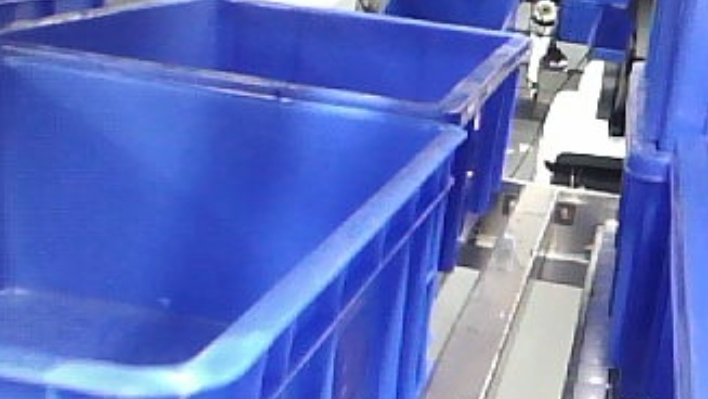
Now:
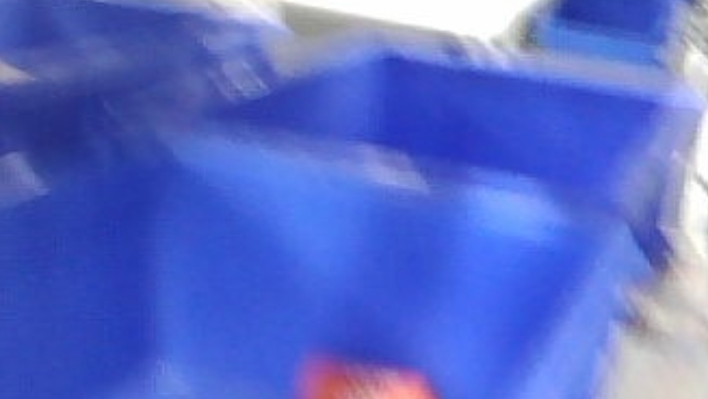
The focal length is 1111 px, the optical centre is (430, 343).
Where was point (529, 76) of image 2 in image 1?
[369, 18]
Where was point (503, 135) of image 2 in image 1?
[341, 76]
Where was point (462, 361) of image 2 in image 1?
[305, 253]
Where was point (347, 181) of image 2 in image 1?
[185, 80]
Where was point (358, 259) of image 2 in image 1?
[200, 158]
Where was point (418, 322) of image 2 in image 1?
[262, 217]
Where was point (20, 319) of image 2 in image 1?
out of view
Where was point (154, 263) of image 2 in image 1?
out of view
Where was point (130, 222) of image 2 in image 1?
out of view
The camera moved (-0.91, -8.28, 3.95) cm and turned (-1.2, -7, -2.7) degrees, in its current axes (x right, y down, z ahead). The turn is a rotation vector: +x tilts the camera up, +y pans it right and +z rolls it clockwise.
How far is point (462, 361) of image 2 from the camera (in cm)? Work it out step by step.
In image 1: (305, 253)
Lens distortion: small
With the camera's turn undone = (305, 253) rotated by (1.2, 7, 2.7) degrees = (446, 228)
Disparity in y = 228 - 361 = -133 px
Pixels from centre = 228 - 343 = -115 px
Depth = (focal length * move down - pixels from centre * move ahead) / disparity = (1111 * (-8.28) - (-115) * 3.95) / (-133) = (-9199.08 - (-454.25)) / (-133) = -8744.83 / (-133) = 65.8 cm
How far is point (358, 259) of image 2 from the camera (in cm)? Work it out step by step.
In image 1: (200, 158)
Lens distortion: small
With the camera's turn undone = (200, 158) rotated by (1.2, 7, 2.7) degrees = (347, 130)
Disparity in y = 130 - 259 = -129 px
Pixels from centre = 130 - 343 = -213 px
Depth = (focal length * move down - pixels from centre * move ahead) / disparity = (1111 * (-8.28) - (-213) * 3.95) / (-129) = (-9199.08 - (-841.35)) / (-129) = -8357.73 / (-129) = 64.8 cm
